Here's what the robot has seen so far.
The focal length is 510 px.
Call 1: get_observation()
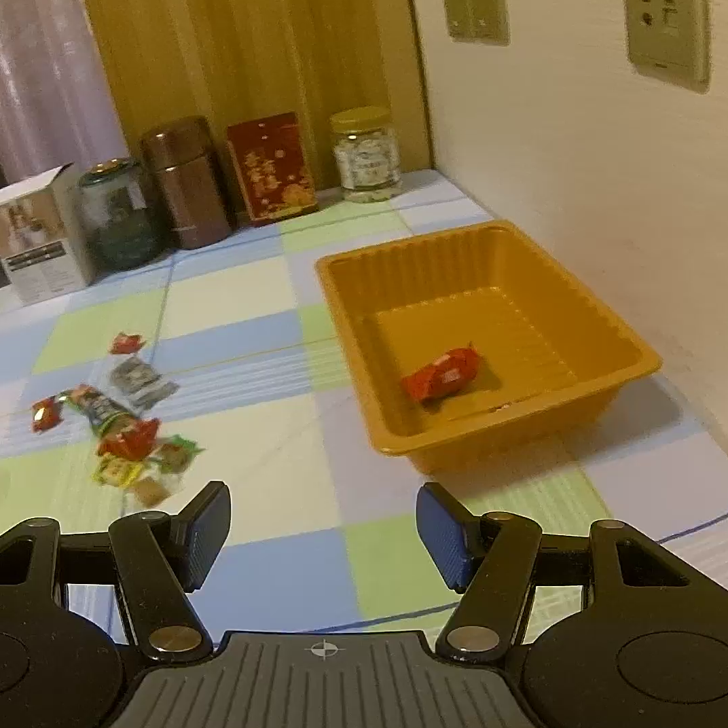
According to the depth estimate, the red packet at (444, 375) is 0.393 m from the camera.
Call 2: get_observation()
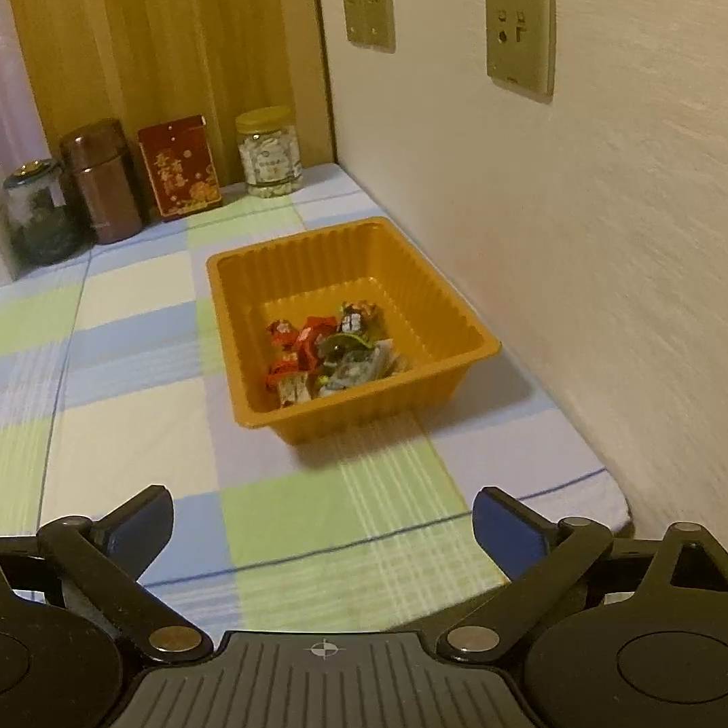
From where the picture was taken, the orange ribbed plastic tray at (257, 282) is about 0.564 m away.
